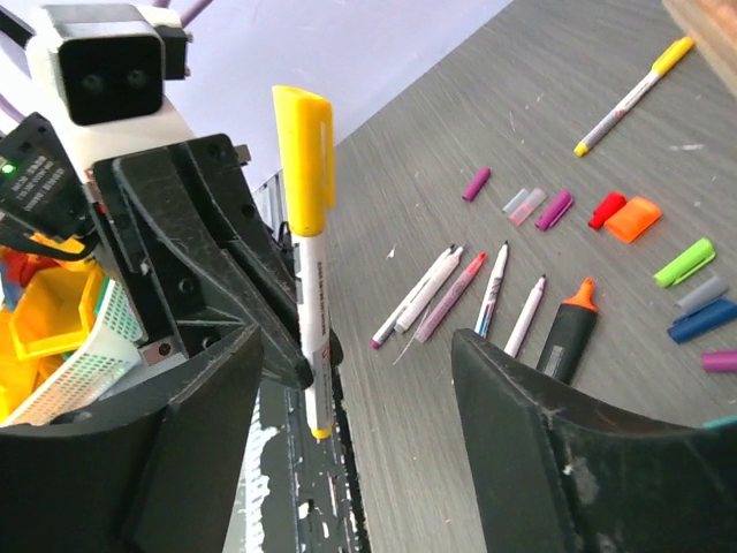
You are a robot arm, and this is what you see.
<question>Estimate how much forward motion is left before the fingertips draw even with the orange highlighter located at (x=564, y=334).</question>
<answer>4.0 in.</answer>
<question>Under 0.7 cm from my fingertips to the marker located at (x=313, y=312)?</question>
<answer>No.</answer>
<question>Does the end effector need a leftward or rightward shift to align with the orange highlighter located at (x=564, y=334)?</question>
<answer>Right.</answer>
